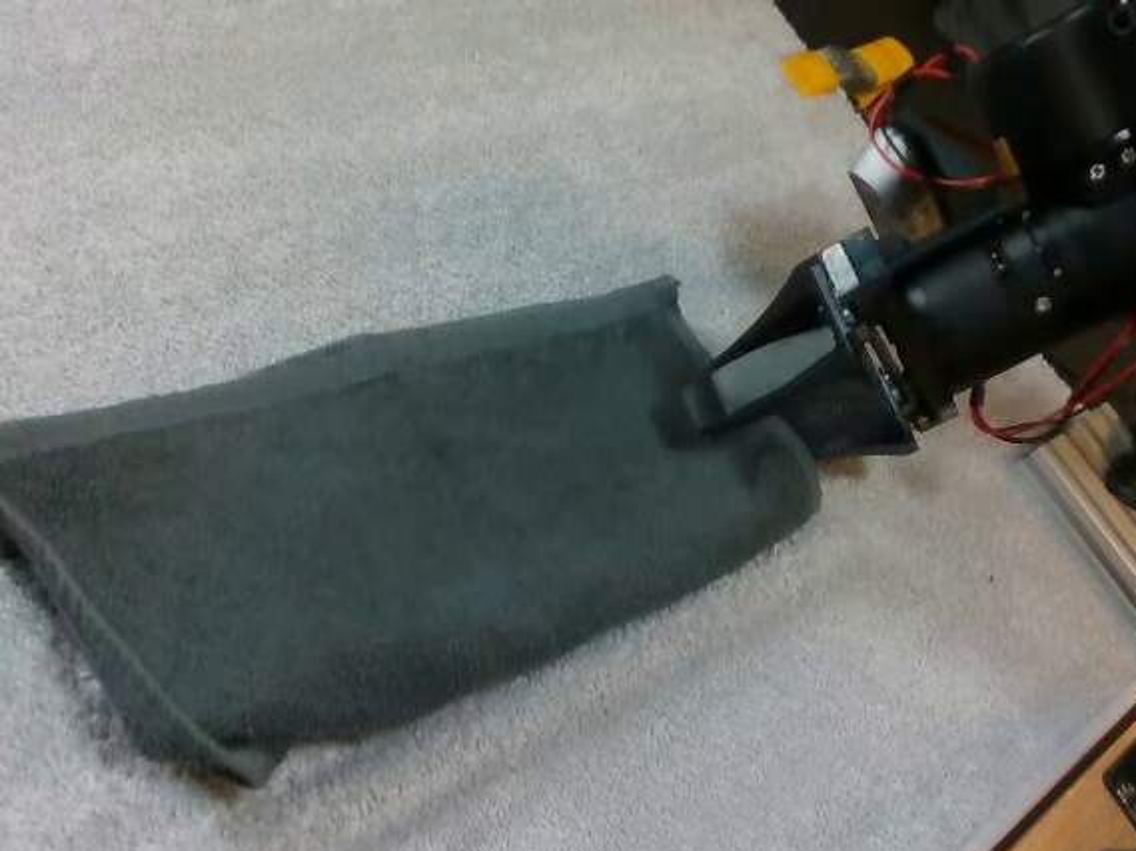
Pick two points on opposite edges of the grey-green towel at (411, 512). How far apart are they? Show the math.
True span ≈ 12.2 cm
Opposite edges: (368, 337), (457, 693)
Apparent span = √((457 - 368)² + (693 - 337)²) = 367 px
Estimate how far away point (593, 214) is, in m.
0.495
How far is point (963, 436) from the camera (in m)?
0.557
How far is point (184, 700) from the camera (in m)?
0.325
